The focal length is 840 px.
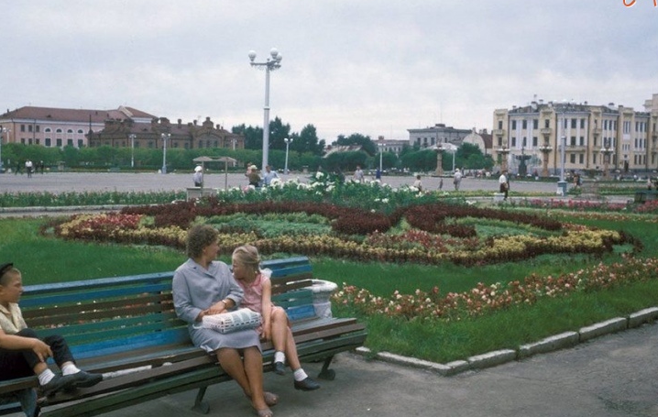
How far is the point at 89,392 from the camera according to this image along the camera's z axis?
4796mm

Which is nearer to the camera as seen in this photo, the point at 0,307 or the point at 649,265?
the point at 0,307

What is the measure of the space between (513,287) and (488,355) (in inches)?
101

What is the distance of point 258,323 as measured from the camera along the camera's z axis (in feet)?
18.9

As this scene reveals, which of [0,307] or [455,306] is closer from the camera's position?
[0,307]

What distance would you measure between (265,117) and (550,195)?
63.0ft

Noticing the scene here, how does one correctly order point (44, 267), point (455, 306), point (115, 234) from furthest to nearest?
point (115, 234) > point (44, 267) > point (455, 306)

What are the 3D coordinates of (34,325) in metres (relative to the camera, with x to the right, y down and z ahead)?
(-1.82, 0.72, 5.16)

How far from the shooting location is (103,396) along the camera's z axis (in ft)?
16.1

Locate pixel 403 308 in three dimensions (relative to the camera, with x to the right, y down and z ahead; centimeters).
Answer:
(74, 100, 837)

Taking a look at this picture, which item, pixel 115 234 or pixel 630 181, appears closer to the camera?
pixel 115 234

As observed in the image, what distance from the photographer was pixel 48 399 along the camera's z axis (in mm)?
4680

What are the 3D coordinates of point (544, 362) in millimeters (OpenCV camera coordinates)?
(1868, 1333, 7279)

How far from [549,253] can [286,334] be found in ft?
28.7

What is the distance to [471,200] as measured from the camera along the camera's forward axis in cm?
3293

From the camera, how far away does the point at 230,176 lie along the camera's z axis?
66.8m

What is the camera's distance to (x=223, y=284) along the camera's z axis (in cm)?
601

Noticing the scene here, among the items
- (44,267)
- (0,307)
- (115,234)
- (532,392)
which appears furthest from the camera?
(115,234)

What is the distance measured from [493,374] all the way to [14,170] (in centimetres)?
6206

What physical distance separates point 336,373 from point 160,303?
1.60 m

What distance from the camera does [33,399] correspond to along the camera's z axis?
4695 millimetres

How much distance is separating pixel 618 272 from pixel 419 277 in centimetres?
264

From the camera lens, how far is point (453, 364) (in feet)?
22.1
